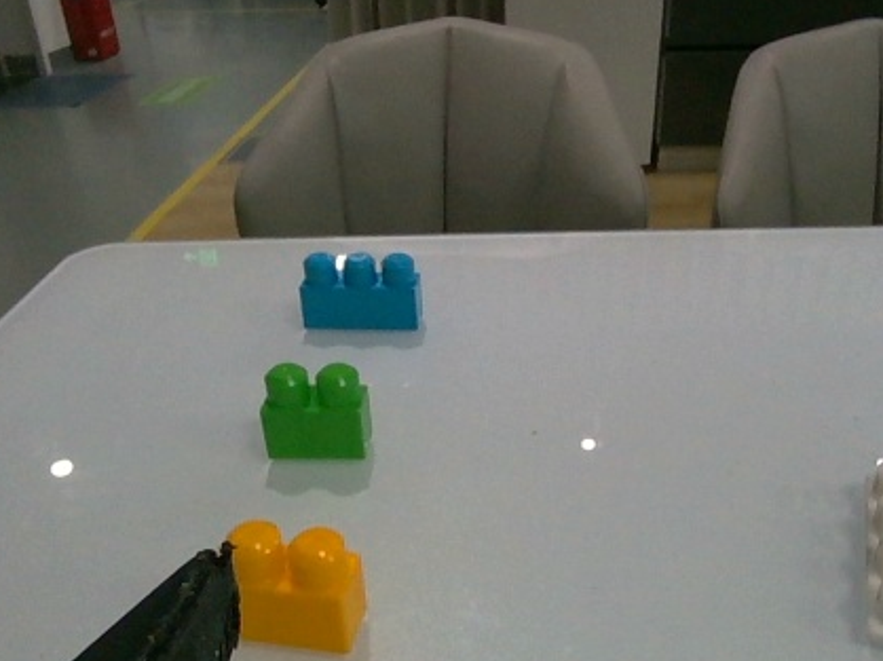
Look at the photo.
(1) Give the distance from the end effector fingertips to the yellow block at column 296, row 586. Reply in plain English.
Solution: The yellow block at column 296, row 586 is 12.6 inches away.
